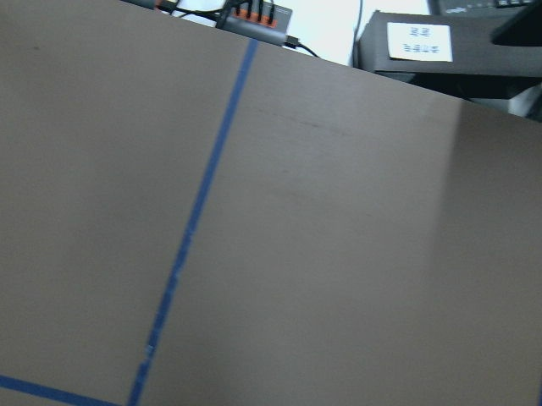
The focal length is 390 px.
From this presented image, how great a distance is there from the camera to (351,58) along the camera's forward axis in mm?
543

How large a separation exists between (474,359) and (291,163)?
0.28 m

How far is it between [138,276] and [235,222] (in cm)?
10.8

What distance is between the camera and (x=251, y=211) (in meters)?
0.40

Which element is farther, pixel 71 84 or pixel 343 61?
pixel 343 61

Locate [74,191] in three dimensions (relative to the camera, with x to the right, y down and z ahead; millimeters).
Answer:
(-197, -10, 392)

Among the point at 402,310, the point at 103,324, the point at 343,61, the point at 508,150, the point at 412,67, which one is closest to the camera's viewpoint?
the point at 103,324

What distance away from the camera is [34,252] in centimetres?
37.9

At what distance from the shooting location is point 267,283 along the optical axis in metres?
0.39

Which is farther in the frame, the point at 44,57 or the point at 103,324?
the point at 44,57

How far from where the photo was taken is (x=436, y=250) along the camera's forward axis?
41.4 cm

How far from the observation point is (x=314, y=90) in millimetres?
431

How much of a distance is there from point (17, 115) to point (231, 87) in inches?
8.70

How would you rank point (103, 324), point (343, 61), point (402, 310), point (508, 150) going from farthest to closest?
point (343, 61) > point (508, 150) > point (402, 310) > point (103, 324)

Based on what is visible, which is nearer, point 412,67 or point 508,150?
point 508,150

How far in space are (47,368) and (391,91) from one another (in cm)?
44.8

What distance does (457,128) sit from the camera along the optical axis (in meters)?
0.44

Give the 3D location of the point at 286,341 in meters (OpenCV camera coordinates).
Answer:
(0.014, 0.138, 0.386)

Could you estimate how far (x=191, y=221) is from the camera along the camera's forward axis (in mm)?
397

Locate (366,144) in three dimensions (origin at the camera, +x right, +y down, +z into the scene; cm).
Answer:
(10.2, -6.3, 42.6)

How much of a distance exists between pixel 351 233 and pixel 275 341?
13.4cm

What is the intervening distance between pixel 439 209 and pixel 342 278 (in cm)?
13.0

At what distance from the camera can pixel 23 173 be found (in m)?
0.39
